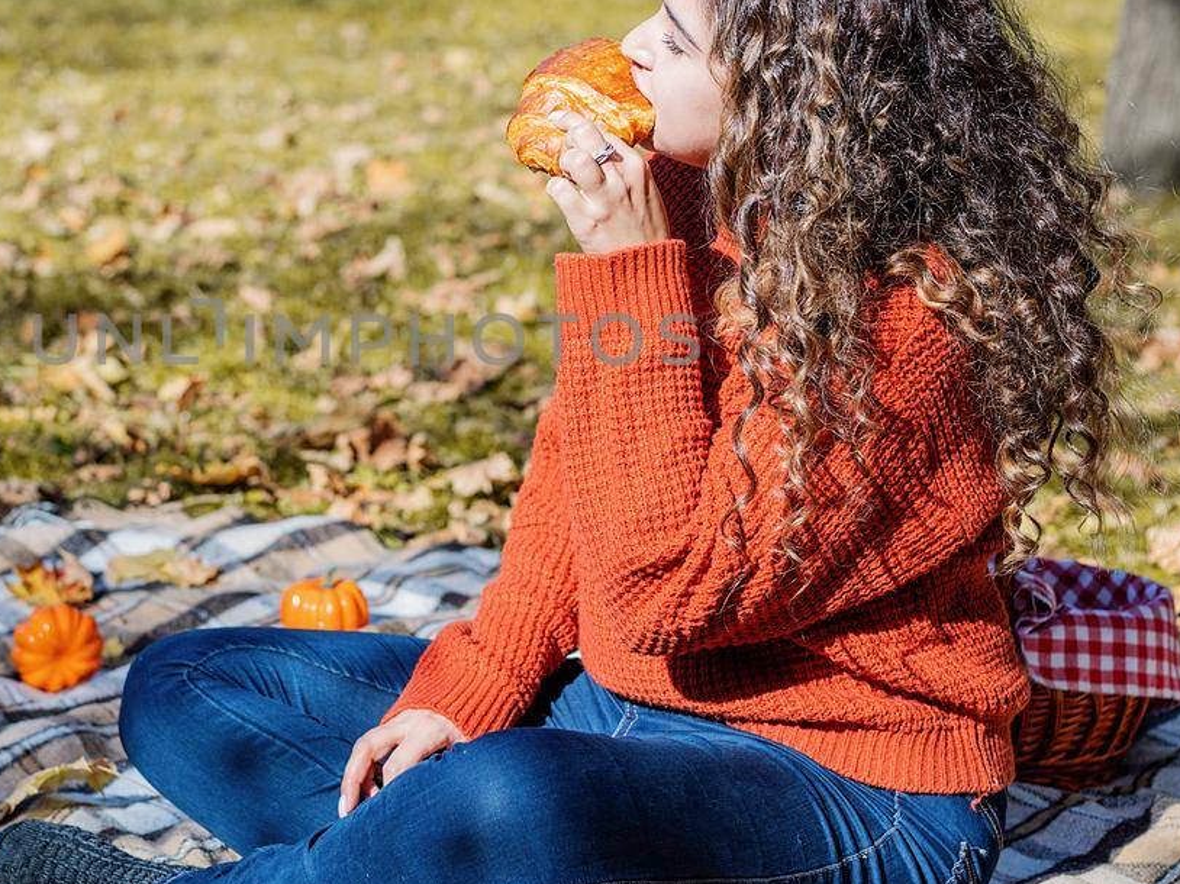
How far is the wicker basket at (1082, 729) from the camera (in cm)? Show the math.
Edge pixels: (1014, 727), (1133, 743)
Physical span ≈ 20.1 cm
Apparent span = √((1133 - 1014)² + (743 - 727)²) = 120 px
Focal length ≈ 1980 px
Depth = focal length · physical span / apparent span = 1980 · 20.1 / 120 = 331.6 cm
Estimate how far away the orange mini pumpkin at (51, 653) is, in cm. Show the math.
Edge pixels: (11, 647), (103, 647)
Physical span ≈ 18.2 cm
Apparent span = 103 - 11 = 92 px
Depth = focal length · physical span / apparent span = 1980 · 18.2 / 92 = 391.7 cm
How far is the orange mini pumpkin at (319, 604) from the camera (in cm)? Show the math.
Edge pixels: (280, 603), (369, 606)
Physical span ≈ 17.7 cm
Apparent span = √((369 - 280)² + (606 - 603)²) = 89 px
Depth = focal length · physical span / apparent span = 1980 · 17.7 / 89 = 393.8 cm
